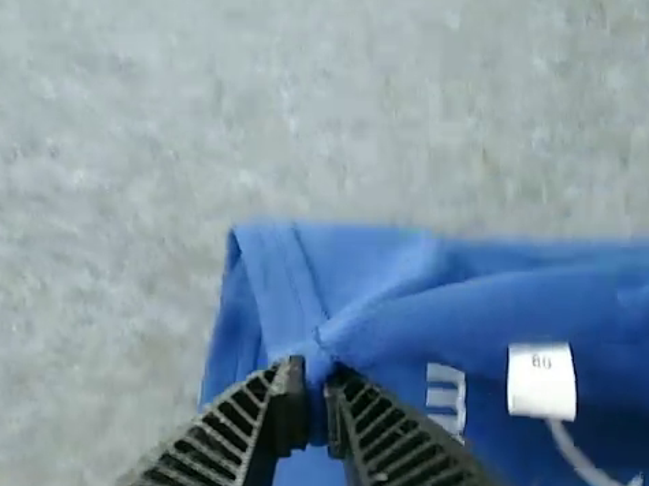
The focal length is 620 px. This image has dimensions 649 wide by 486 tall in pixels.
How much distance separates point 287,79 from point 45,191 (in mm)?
107

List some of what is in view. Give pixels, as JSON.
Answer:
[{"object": "white label", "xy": [543, 378]}]

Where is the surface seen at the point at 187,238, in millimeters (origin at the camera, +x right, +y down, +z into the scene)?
(-52, -2, 238)

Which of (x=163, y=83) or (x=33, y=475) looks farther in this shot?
(x=163, y=83)

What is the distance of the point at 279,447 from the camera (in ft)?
0.38

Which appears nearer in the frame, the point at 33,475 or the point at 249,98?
the point at 33,475

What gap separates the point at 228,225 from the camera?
237 mm

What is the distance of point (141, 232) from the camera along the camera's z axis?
0.792ft

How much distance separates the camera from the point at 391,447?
0.320 ft

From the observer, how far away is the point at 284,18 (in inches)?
10.40

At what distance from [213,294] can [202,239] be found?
2.2cm

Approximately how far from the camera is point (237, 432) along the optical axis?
103 mm

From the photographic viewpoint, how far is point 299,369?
0.12 metres

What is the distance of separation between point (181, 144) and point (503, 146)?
0.12 meters

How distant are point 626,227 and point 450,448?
0.15 metres

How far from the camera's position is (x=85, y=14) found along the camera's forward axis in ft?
0.92

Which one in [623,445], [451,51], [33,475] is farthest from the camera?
[451,51]

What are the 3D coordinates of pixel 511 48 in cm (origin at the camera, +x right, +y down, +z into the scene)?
(7.3, -7.5, 24.4)
